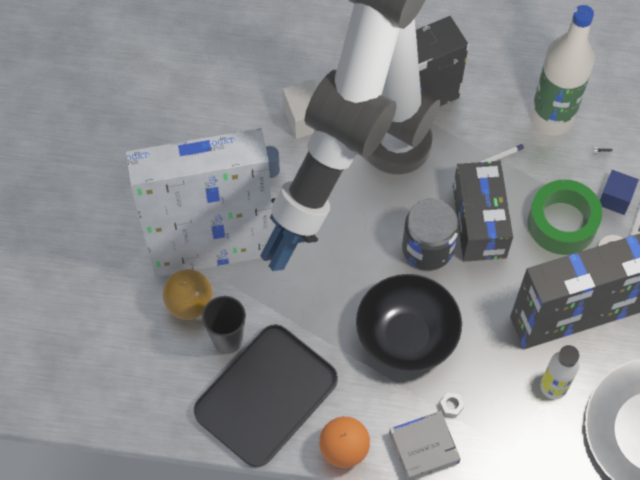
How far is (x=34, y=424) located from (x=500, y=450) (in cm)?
71.0

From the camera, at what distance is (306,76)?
7.583 ft

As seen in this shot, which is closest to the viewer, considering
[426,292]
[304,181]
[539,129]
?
[304,181]

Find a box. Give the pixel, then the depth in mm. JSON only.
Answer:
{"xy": [203, 200], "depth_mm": 1945}

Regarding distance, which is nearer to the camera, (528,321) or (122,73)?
(528,321)

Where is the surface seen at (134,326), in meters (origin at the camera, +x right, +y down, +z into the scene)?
(-0.293, 0.137, 2.110)

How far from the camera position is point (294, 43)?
2341 millimetres

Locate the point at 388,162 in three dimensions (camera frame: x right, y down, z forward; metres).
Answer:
(0.113, -0.128, 2.200)

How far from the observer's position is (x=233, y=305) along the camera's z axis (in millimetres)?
2038

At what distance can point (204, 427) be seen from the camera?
203.5 centimetres

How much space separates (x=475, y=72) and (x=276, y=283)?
0.52 meters

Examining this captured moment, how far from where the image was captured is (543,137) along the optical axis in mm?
2260

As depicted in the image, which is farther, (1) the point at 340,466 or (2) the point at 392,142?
(2) the point at 392,142

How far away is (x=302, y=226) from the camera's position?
1861mm

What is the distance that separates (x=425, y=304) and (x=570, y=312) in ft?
0.77

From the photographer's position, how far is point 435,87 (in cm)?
221.7

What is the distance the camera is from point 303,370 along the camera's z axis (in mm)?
2076

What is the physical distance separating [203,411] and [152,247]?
263 mm
